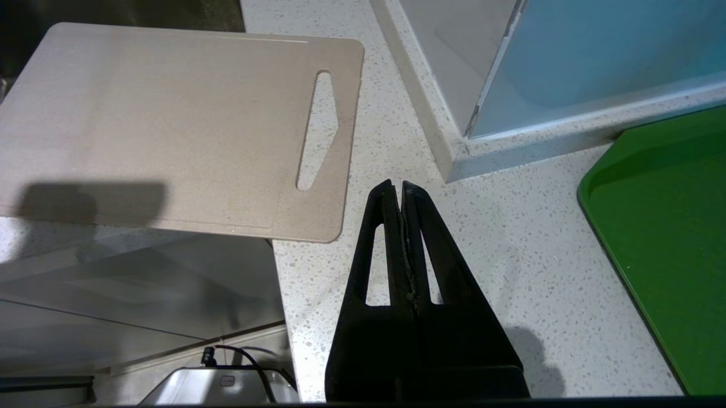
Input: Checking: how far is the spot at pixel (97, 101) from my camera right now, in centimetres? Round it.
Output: 45 cm or so.
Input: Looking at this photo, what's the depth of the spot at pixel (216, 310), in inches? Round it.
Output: The depth is 30 in.
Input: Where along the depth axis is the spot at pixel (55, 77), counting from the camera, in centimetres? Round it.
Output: Around 47 cm.
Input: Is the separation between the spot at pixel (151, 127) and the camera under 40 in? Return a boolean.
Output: true
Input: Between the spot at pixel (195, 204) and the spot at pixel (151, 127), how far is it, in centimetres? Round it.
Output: Estimated: 12 cm.
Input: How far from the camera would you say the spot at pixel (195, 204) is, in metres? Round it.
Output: 0.41 m.
